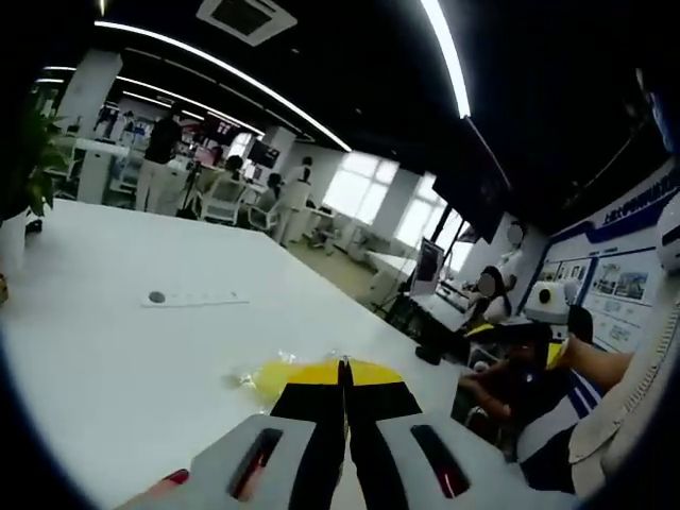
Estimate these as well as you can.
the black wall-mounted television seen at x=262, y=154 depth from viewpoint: 3284 mm.
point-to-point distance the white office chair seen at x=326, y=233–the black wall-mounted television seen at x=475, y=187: 4171 mm.
